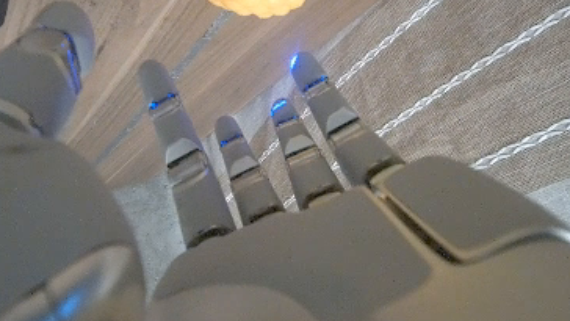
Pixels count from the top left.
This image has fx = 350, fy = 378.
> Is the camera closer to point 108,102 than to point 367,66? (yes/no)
yes
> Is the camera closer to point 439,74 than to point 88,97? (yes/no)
no
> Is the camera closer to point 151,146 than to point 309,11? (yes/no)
no
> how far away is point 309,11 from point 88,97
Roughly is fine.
The vector from point 88,97 to point 309,11 has a length of 316mm.
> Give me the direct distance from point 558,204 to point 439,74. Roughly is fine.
The actual distance between point 558,204 and point 439,74 is close to 201mm.
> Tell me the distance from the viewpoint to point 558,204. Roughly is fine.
Along the camera's viewing axis, point 558,204 is 452mm out.
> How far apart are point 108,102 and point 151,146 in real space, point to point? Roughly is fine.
The direct distance between point 108,102 and point 151,146 works out to 261mm.
